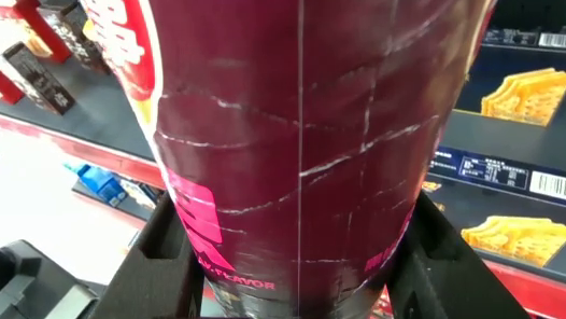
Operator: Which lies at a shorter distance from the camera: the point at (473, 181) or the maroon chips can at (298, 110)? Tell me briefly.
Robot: Pretty sure it's the maroon chips can at (298, 110).
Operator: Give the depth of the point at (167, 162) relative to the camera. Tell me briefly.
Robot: 6.2 cm.
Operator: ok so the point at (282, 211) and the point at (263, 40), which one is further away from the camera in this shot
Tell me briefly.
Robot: The point at (282, 211) sits farther back.
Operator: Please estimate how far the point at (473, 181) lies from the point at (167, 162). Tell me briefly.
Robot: ~30.6 cm
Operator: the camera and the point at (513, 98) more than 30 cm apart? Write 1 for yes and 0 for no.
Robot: 1
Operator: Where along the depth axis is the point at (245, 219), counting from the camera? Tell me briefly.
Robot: The camera is 6.5 cm from the point at (245, 219).
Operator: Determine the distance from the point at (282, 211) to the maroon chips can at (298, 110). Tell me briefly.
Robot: Close to 2.1 cm.
